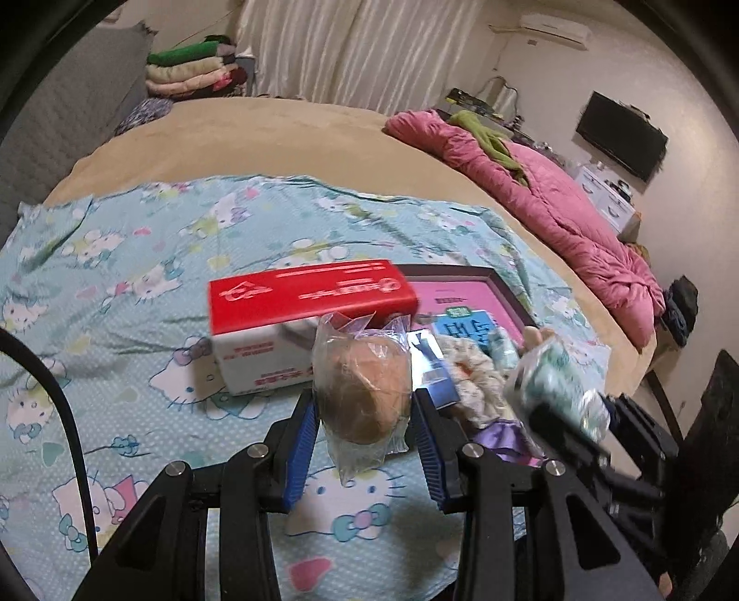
### Checking: how far is point [472, 323] from my camera right now?
around 37.3 cm

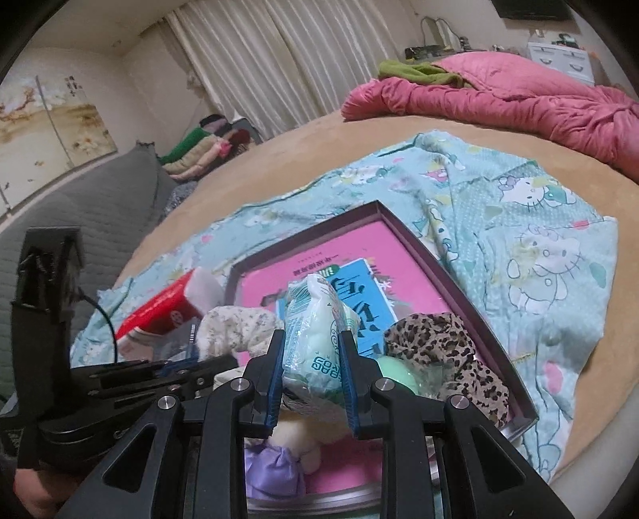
### Checking: how far is point [474, 147] from my camera right now?
around 34.4 cm

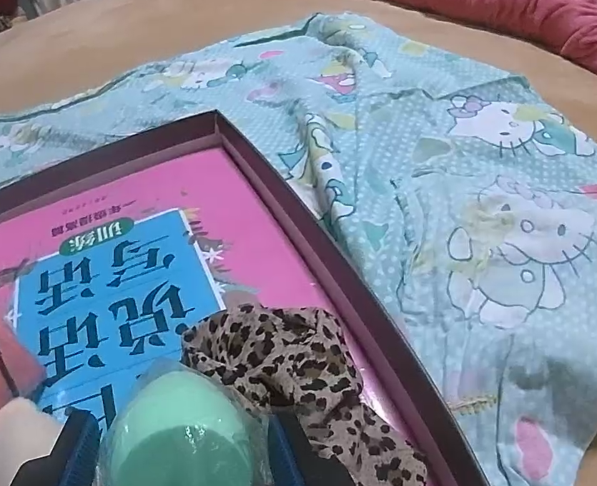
### Checking: how far is point [517, 146] from my camera right now?
around 29.3 cm

